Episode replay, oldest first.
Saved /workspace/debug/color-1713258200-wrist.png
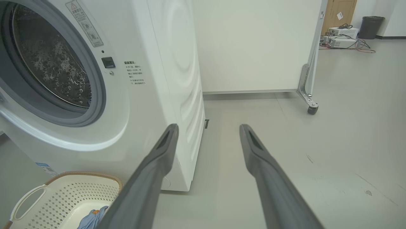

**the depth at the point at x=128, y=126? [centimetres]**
38.5 cm

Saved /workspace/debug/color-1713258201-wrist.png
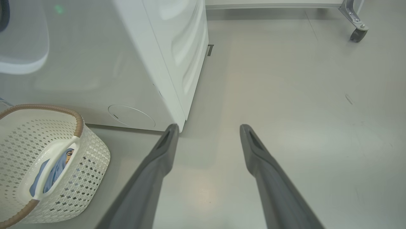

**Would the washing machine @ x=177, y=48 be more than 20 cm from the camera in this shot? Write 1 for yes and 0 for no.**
1

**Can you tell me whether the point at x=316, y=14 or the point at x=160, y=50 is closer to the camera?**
the point at x=160, y=50

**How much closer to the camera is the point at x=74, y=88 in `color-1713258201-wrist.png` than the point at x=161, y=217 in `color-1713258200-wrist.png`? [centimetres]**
20.7 cm

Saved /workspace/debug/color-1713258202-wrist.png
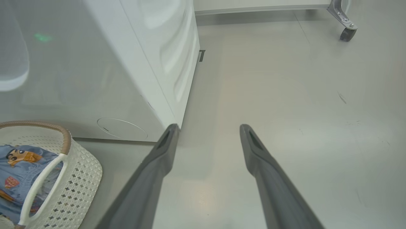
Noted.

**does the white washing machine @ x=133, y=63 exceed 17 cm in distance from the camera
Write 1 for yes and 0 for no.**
1

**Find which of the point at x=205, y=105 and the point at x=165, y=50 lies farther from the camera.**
the point at x=205, y=105

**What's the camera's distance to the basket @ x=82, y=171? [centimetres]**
33.2 cm

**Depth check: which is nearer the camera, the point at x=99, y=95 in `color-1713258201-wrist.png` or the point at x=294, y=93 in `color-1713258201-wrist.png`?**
the point at x=99, y=95 in `color-1713258201-wrist.png`

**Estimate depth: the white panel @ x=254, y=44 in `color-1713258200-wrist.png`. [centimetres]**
89.2 cm

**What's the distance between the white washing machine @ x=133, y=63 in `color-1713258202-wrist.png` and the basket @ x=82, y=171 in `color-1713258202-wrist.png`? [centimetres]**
27.0 cm

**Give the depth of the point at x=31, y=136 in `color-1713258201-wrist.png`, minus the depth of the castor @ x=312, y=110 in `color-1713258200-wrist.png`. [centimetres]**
-43.6 cm

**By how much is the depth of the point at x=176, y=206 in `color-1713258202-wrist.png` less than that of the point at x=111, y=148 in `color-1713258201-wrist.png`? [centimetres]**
11.0 cm

